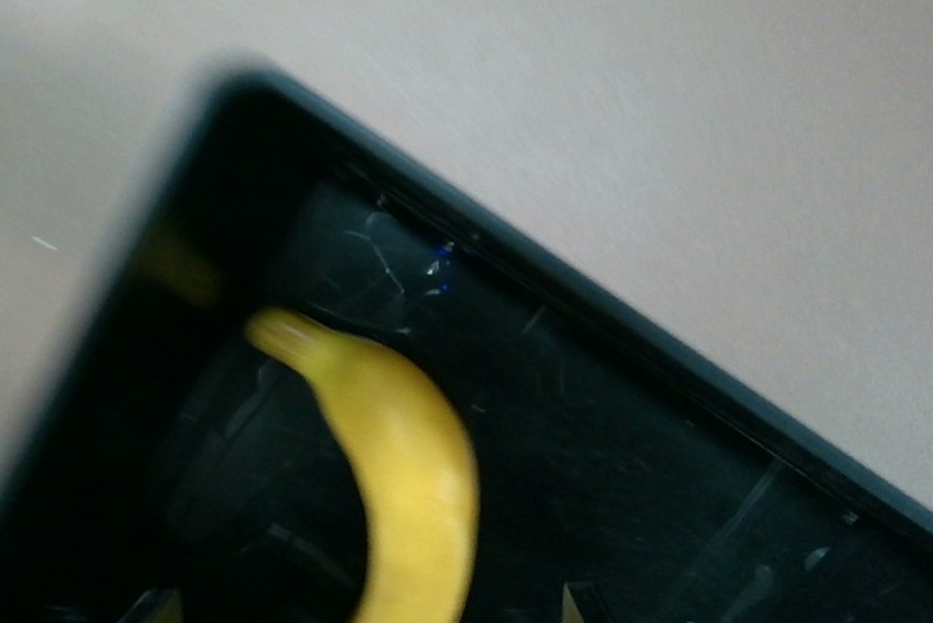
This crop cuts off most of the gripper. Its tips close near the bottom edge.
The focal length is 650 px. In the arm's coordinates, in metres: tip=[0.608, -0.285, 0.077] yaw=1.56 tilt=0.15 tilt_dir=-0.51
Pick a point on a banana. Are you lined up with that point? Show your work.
Banana: at (403, 440)
Going straight down, the gripper lands at: (396, 512)
Gap right in the picture ≈ 0.003 m
Gap up in the picture ≈ 0.024 m
Picture right, in the arm's axes = (cos(yaw), sin(yaw)) = (cos(1.56), sin(1.56)) = (0.011, 1.000)
Picture up, in the arm's axes = (-sin(yaw), cos(yaw)) = (-1.000, 0.011)
Move = gap right * picture right + gap up * picture up = 0.003 * (0.011, 1.000) + 0.024 * (-1.000, 0.011) = (-0.024, 0.003) m
New position = tip + move = (0.608, -0.285) + (-0.024, 0.003) = (0.584, -0.282) m
Distance to move = sqrt((-0.024)^2 + 0.003^2) = 0.024 m
Lined up (within 0.02 m)? 0.024 >= 0.02, so no
